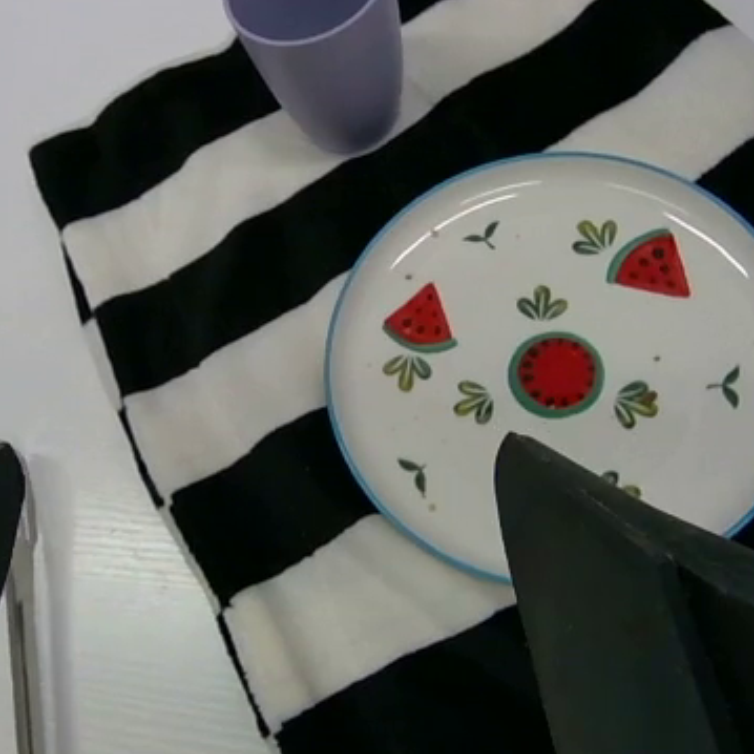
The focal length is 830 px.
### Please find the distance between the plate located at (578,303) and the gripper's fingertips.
275 millimeters away.

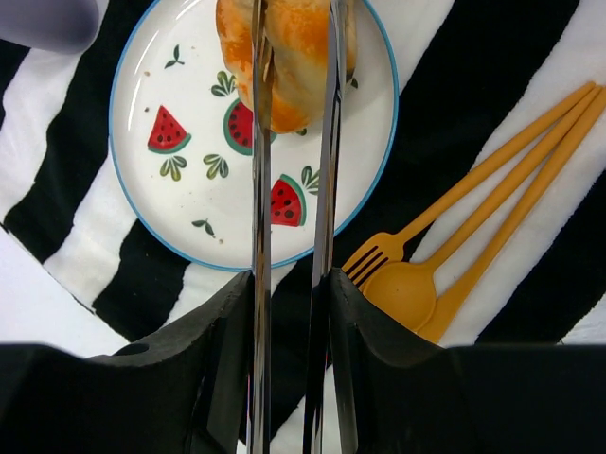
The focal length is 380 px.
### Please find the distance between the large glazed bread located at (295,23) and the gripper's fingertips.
120 millimeters away.

